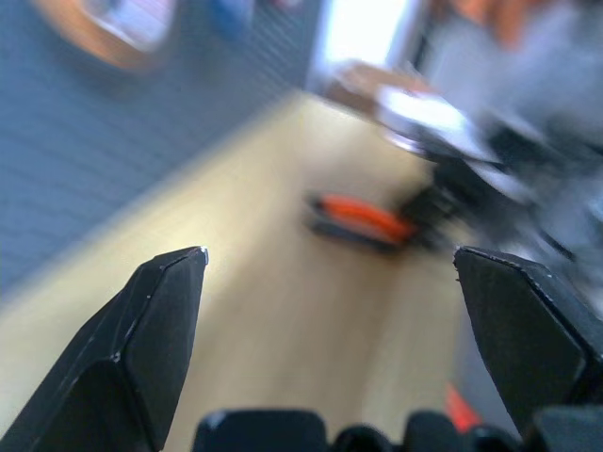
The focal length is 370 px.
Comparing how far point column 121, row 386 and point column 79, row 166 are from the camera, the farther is point column 79, row 166.
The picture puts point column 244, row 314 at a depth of 26.8 cm.
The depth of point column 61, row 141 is 21.3 cm.
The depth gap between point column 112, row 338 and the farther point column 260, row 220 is 28.4 cm.
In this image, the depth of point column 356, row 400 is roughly 23.9 cm.
